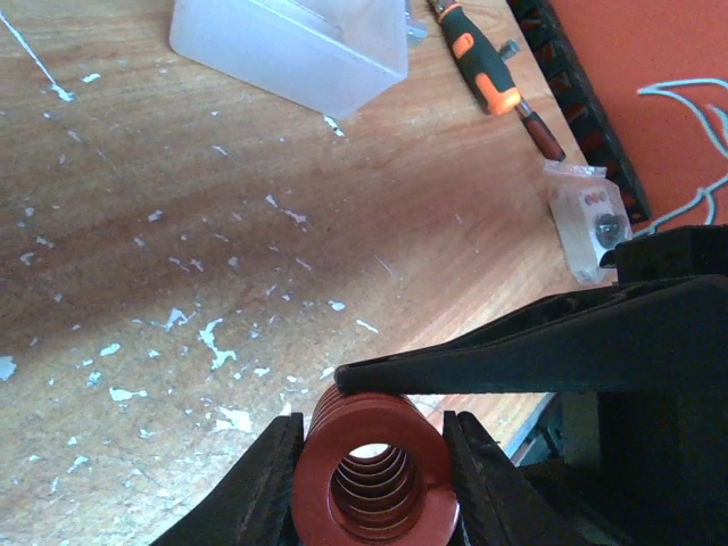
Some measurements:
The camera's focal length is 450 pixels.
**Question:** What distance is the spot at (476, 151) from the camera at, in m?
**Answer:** 0.44 meters

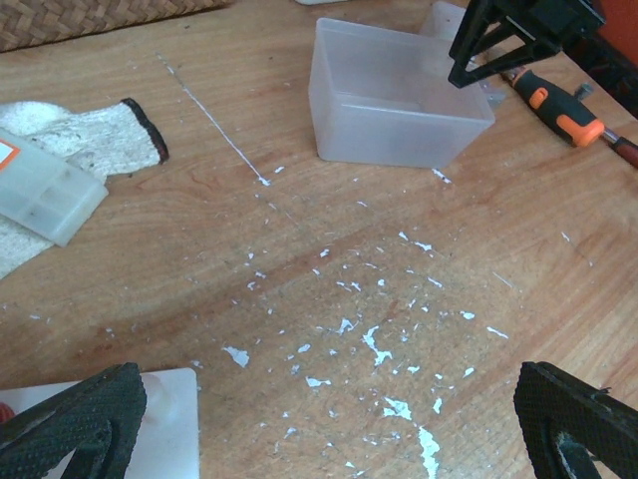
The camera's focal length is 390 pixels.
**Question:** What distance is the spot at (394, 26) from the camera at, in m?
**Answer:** 0.49 meters

